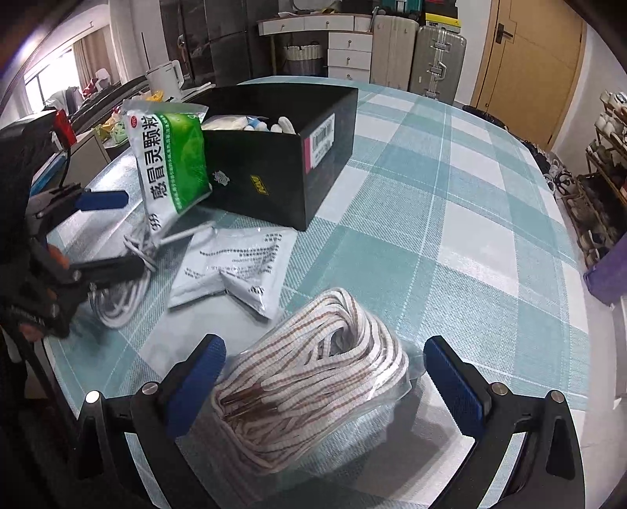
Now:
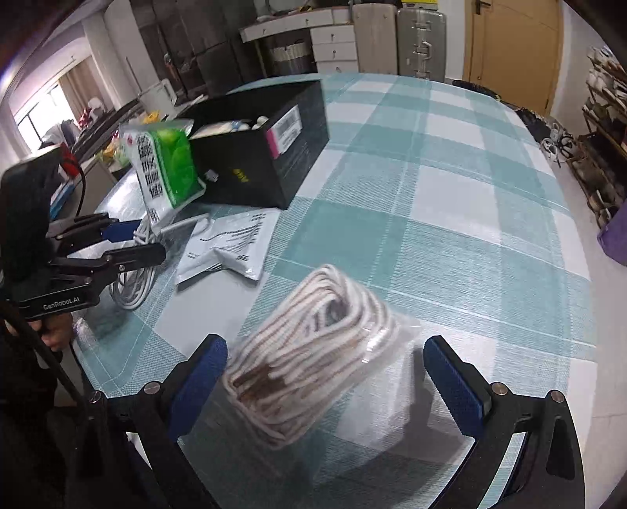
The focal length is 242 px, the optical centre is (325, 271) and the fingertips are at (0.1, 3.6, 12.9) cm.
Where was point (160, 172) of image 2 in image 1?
[166, 167]
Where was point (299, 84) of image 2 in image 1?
[333, 89]
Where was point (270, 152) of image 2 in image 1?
[303, 164]
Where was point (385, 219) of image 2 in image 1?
[413, 260]
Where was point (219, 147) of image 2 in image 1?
[237, 146]
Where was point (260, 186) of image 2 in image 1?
[280, 201]
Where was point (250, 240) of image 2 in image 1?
[265, 268]
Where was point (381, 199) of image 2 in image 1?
[410, 235]
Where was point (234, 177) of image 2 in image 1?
[251, 185]
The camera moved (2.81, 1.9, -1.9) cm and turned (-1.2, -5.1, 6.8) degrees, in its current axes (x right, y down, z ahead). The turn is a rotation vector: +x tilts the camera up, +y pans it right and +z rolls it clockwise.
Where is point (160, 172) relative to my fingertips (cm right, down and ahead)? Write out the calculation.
In image 1: (166, 167)
Lens distortion: too large to triangulate
Depth by eye: about 12.3 cm
Right of the camera: about -11.0 cm
Down from the camera: about -6.6 cm
Offset = (right, down, depth) - fingertips = (-11.0, -6.6, 12.3) - (0.1, 3.6, 12.9) = (-11.1, -10.2, -0.6) cm
If I closed now, would that point be between the fingertips? no
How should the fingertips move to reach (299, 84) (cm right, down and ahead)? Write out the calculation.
In image 1: (333, 89)
Lens distortion: too large to triangulate
Depth by eye: about 18.4 cm
Right of the camera: about -2.6 cm
Down from the camera: about -18.5 cm
Offset = (right, down, depth) - fingertips = (-2.6, -18.5, 18.4) - (0.1, 3.6, 12.9) = (-2.7, -22.1, 5.5) cm
If I closed now, would that point be between the fingertips? no
